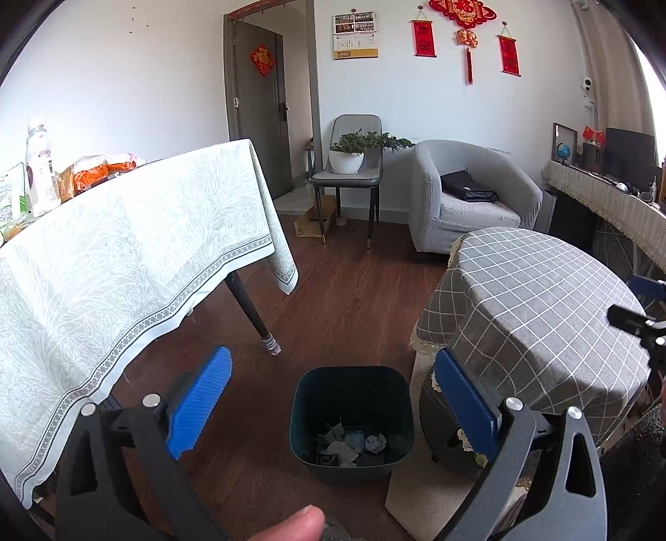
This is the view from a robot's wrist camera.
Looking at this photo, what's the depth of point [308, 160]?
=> Approximately 3055 mm
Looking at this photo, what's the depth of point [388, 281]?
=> Approximately 1267 mm
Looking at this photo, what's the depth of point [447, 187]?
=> Approximately 1377 mm
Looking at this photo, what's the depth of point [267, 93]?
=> Approximately 2133 mm
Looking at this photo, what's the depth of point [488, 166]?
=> Approximately 1305 mm
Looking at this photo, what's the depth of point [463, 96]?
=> Approximately 1250 mm
